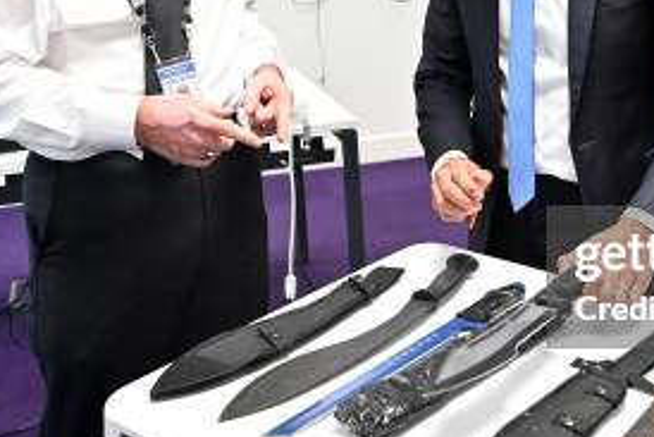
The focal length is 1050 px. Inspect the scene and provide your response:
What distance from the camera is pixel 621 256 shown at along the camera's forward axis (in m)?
1.28

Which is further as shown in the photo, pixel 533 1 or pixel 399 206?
pixel 399 206

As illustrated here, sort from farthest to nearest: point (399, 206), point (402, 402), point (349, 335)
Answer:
1. point (399, 206)
2. point (349, 335)
3. point (402, 402)

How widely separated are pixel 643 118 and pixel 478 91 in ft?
0.89

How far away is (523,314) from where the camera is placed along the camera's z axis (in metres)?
1.35

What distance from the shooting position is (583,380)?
1.18m

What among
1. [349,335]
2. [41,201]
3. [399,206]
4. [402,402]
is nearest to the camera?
[402,402]

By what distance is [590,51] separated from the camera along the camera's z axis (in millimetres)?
1527

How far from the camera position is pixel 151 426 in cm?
121

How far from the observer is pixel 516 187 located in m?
1.65

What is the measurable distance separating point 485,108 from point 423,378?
0.61 metres

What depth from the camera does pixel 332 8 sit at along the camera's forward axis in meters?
5.14

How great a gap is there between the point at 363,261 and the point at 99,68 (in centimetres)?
215

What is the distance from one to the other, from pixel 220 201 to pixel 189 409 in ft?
1.66

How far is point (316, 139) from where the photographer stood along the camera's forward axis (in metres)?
3.21

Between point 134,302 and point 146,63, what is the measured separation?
365mm

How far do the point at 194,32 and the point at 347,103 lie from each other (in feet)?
12.0

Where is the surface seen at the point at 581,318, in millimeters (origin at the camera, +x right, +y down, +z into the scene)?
(327, 129, 1348)

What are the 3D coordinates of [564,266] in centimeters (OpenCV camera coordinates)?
(31, 6, 137)

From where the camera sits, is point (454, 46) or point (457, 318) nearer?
point (457, 318)

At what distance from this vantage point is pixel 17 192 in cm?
298

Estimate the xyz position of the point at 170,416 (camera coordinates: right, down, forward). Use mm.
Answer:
(-173, 219, 1224)
